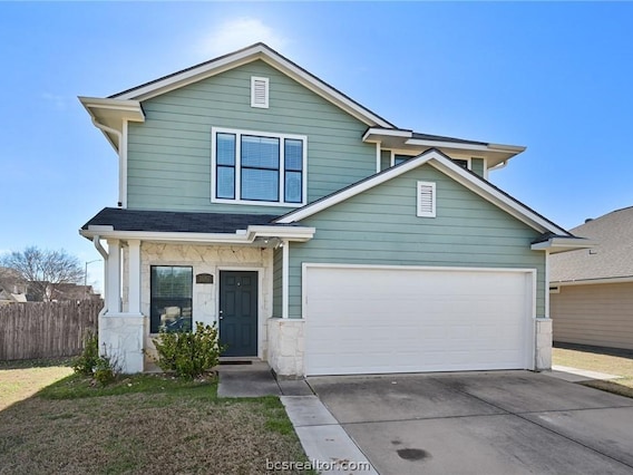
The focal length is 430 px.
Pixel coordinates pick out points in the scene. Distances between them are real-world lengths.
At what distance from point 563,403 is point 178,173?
8.63m

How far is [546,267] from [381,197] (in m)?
4.12

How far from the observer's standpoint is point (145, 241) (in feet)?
29.6

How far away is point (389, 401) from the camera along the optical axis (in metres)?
6.79

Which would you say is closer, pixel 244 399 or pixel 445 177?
pixel 244 399

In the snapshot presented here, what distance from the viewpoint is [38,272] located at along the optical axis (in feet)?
128

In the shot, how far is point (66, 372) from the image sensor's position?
9310 millimetres

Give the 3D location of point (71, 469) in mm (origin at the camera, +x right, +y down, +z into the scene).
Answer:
(-2403, 2281, 4272)

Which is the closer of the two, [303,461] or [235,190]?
[303,461]

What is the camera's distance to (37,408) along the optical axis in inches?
254

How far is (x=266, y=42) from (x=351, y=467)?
947cm

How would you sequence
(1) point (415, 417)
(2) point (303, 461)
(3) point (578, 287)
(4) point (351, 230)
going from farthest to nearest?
1. (3) point (578, 287)
2. (4) point (351, 230)
3. (1) point (415, 417)
4. (2) point (303, 461)

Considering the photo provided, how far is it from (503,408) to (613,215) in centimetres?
1525

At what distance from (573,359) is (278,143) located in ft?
32.0

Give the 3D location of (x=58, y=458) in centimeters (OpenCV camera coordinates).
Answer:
(-269, 230, 453)

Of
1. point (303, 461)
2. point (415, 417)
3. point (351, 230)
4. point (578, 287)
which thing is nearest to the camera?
point (303, 461)

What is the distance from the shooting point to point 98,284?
168 feet

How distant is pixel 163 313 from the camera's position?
9.66 meters

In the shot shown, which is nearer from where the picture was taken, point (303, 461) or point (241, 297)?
point (303, 461)

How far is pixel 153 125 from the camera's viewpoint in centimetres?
984

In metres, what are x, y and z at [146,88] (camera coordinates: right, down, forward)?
(-3.76, -3.29, 9.61)

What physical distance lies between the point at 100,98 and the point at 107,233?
3126mm

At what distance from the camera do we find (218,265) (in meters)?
9.97
